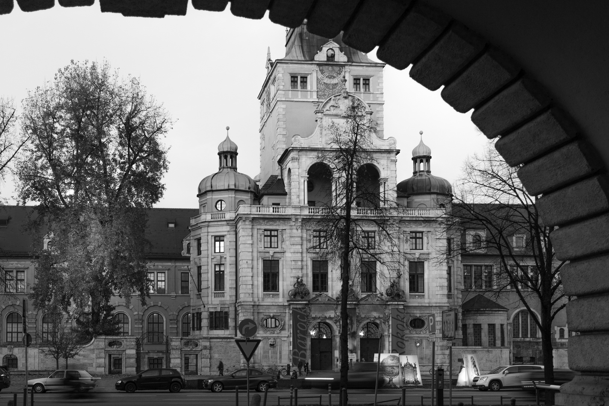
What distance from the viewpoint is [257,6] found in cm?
734

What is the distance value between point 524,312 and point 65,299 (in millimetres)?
43198

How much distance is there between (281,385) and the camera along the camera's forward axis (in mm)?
45438

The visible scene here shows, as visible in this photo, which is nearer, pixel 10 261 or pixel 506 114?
pixel 506 114

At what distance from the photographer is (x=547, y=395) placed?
26.1 meters

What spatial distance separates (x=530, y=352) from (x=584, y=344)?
6962 centimetres

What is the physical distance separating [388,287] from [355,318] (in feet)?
12.2

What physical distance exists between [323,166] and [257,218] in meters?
6.68

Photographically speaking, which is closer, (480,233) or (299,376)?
(299,376)

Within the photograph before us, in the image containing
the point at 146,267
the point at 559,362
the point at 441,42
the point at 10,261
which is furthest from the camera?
the point at 10,261

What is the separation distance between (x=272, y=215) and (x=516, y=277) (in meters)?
37.7

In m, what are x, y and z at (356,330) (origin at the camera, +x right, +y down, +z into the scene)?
(4.08, 10.06, 65.88)

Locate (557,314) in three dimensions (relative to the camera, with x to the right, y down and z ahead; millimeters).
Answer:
(23435, 10367, 77438)

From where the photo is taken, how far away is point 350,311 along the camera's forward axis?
66.4m

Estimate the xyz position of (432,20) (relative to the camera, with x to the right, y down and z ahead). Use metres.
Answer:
(1.18, -1.68, 7.70)

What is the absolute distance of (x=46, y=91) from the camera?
50250 mm

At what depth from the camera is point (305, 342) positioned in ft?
214

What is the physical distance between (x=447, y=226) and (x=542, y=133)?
24.2 m

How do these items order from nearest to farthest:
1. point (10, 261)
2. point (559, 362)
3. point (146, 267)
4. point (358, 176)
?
point (358, 176), point (146, 267), point (559, 362), point (10, 261)

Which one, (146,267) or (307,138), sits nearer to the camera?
(146,267)

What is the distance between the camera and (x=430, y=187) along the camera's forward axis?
7369 cm

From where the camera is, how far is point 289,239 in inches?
2628

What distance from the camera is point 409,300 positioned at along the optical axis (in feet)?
223
